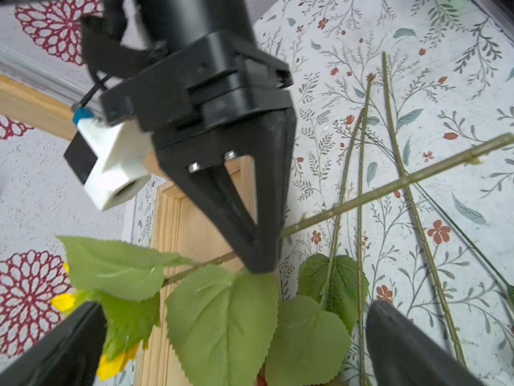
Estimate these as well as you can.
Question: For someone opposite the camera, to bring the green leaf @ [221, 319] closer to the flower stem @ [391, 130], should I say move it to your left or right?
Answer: Left.

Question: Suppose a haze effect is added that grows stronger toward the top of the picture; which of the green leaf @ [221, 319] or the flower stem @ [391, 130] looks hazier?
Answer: The flower stem.

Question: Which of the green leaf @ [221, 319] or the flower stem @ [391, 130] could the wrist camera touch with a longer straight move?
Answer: The flower stem.

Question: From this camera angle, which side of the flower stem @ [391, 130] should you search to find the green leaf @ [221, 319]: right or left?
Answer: Left.

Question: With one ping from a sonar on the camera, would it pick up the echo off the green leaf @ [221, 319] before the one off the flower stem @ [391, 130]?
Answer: Yes.

